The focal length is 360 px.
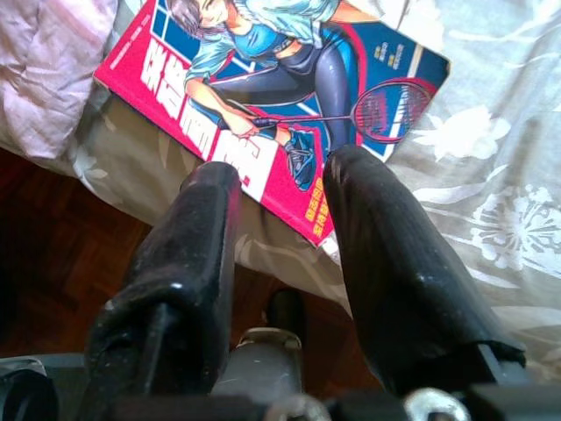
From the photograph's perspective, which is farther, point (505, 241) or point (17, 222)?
point (17, 222)

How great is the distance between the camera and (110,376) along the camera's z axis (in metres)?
0.062

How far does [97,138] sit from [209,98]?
10.2 cm

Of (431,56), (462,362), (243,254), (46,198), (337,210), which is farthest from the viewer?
(46,198)

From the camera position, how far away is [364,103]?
236mm

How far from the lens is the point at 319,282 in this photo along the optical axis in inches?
10.74

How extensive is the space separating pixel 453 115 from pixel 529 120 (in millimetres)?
51

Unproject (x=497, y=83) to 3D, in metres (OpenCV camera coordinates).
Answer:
(0.152, -0.086, 0.242)

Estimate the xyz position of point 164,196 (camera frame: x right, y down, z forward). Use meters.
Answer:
(-0.091, -0.009, 0.281)

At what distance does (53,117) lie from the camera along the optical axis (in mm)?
258

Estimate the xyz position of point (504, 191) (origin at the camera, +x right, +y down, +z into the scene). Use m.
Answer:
(0.155, -0.011, 0.240)

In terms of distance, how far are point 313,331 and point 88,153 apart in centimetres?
53.1

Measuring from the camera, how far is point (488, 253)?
0.241m

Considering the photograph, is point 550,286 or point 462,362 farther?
point 550,286

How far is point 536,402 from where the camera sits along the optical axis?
0.171 feet

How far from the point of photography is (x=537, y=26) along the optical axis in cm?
24.3

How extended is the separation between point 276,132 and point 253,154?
2.2 cm

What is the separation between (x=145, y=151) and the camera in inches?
10.62

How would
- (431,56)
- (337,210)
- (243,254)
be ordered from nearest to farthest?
1. (337,210)
2. (431,56)
3. (243,254)

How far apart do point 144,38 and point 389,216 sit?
25.5 cm

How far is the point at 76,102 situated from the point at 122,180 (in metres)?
0.067

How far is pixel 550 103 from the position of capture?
0.786 feet
